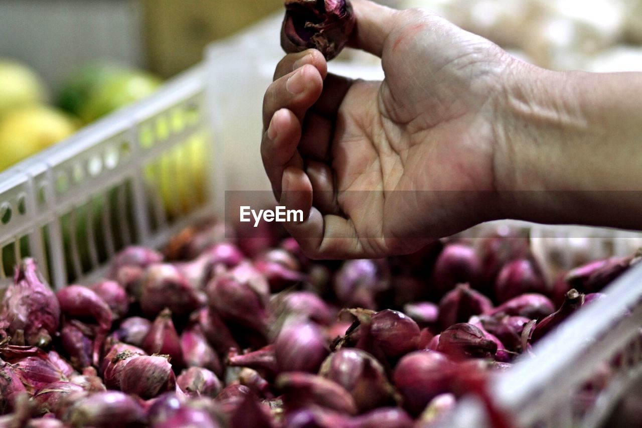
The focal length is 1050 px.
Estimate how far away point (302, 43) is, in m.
0.62
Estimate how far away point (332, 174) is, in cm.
65.0
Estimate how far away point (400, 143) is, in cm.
63.7
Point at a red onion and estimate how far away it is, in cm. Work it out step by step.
Position in the image: (314, 393)
Edge pixels: (276, 382), (355, 405)
Size in the image = √((355 - 276)² + (405 - 382)²) = 82 px
Actual size ≈ 4.0 cm
Depth = focal length · actual size / size in the image = 1050 · 4.0 / 82 = 51.2 cm
